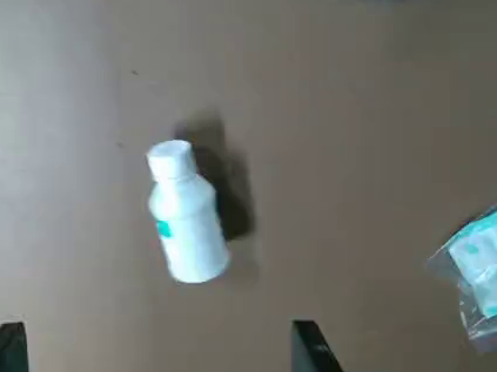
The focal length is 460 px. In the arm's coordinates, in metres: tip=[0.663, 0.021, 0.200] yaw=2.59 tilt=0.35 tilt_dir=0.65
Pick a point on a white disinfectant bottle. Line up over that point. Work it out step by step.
White disinfectant bottle: pixel (182, 198)
Going straight down, the gripper lands at: (211, 127)
Offset right in the image: about -0.016 m
Offset up in the image: about -0.040 m
Image right, in the arm's axes = (cos(yaw), sin(yaw)) = (cos(2.59), sin(2.59)) = (-0.852, 0.524)
Image up, in the arm's axes = (-sin(yaw), cos(yaw)) = (-0.524, -0.852)
Move = offset right * image right + offset up * image up = -0.016 * (-0.852, 0.524) + (-0.040) * (-0.524, -0.852) = (0.035, 0.026) m
New position = tip + move = (0.663, 0.021) + (0.035, 0.026) = (0.698, 0.047) m
Length of the move = sqrt(0.035^2 + 0.026^2) = 0.044 m
Lined up to begin with (within 0.02 m)? 0.044 >= 0.02, so no
